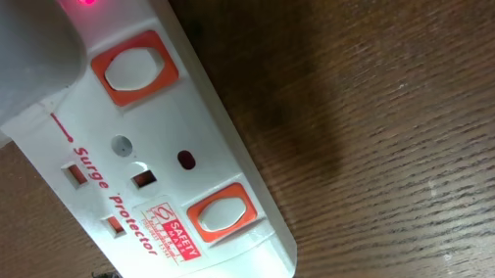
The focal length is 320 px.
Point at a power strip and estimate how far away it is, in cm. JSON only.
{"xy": [130, 143], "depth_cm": 10.3}
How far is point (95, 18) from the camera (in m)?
0.090
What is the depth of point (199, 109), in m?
0.103
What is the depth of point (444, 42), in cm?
10.7
